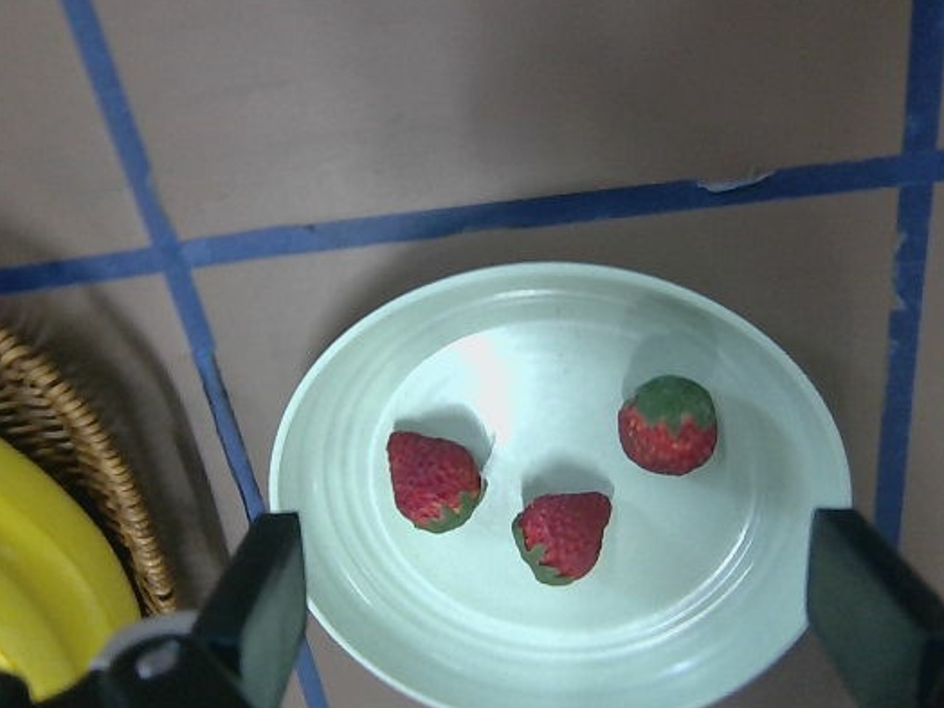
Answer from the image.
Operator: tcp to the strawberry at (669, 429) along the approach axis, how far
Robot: The strawberry at (669, 429): 0.101 m.
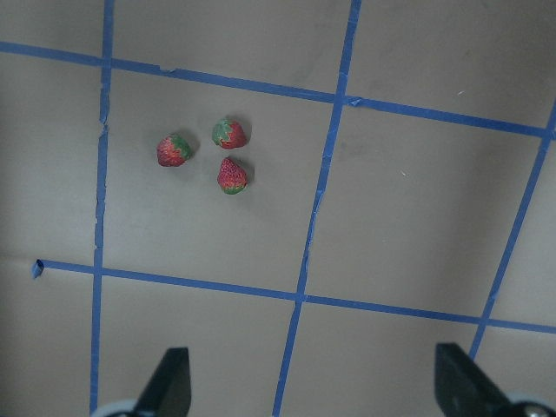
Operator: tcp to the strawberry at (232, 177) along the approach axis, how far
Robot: The strawberry at (232, 177): 0.269 m.
